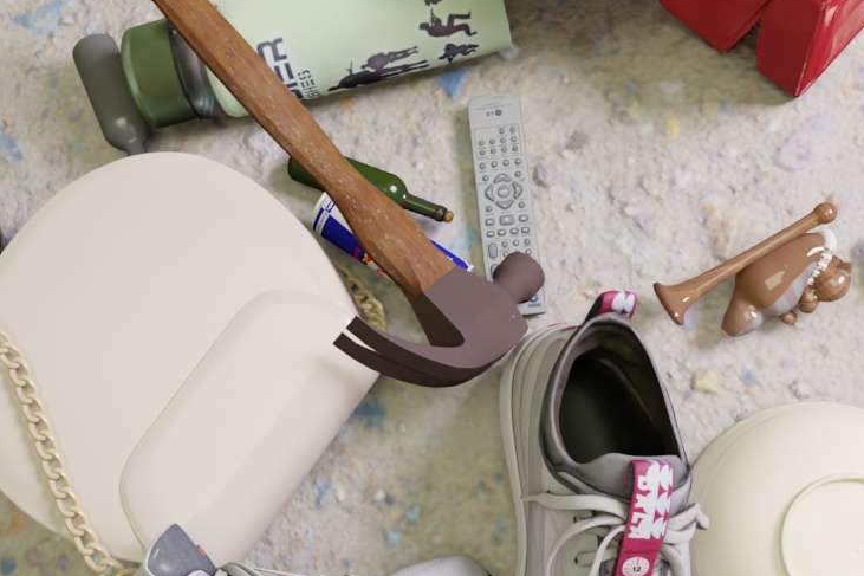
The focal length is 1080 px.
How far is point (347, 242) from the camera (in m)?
0.605
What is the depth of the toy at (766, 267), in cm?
57.6
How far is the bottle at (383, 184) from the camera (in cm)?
64.7
